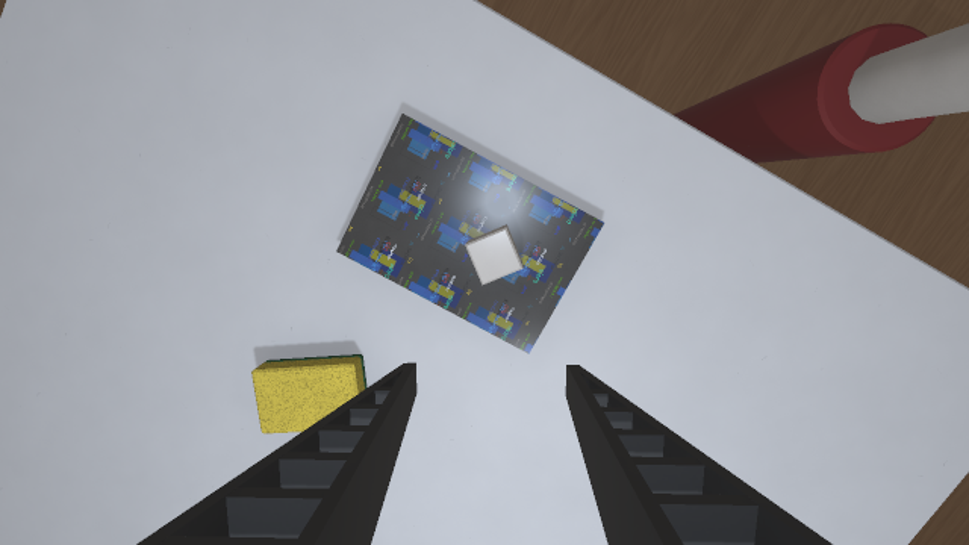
1. Report the sponge seen at (305, 389)'s offset above or below the gripper's aim line in the tool frame. Roughly is fine. Reply in plain English.
Offset is 11 centimeters down.
2. Estimate the distance between the fingertips and the cube seen at (494, 255). Roughly is fine. Reply in plain English.
24 centimeters away.
3. Figure out whether the sponge seen at (305, 389) lies left or right of the hand. Reply in plain English.
Left!
4. How far ahead along the tool axis is the book seen at (458, 206) from the TCP? Roughly is fine. Reply in plain English.
27 centimeters in the pointing direction.
5. Gripper aimed at the book seen at (458, 206), within 3 centimeters?
nope
